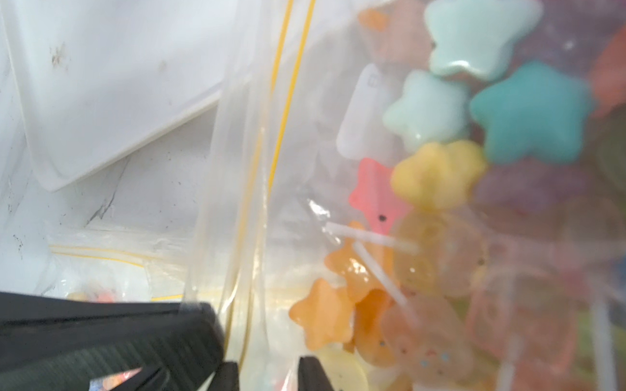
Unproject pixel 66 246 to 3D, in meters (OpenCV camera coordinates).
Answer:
(-0.207, 0.040, 0.244)

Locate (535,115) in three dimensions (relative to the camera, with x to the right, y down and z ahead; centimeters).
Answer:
(5.0, -1.7, 8.4)

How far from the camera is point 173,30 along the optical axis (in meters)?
0.16

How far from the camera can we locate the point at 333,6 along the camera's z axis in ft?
0.39

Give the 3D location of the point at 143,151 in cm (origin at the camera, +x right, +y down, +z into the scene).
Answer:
(-10.4, -2.5, 18.5)

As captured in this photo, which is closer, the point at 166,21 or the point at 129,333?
the point at 129,333

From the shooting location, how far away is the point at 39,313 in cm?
8.0

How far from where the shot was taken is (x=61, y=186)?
0.24m

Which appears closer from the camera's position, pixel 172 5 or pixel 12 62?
pixel 172 5

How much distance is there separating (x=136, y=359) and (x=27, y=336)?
27 mm

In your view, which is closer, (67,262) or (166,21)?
(166,21)

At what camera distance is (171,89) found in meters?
0.16

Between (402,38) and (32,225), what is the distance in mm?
373

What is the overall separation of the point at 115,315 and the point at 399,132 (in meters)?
0.10

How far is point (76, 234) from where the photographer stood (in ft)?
0.77

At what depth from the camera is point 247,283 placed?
0.15 meters

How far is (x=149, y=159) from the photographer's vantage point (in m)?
0.18

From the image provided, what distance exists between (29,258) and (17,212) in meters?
0.05

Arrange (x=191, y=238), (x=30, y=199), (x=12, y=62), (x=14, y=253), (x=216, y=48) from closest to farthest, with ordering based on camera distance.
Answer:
(x=216, y=48)
(x=191, y=238)
(x=12, y=62)
(x=30, y=199)
(x=14, y=253)

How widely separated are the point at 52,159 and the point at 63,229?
5.7 centimetres

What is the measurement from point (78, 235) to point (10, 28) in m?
0.18

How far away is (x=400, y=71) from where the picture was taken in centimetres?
10.8

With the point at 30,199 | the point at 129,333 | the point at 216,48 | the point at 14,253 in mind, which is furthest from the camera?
the point at 14,253
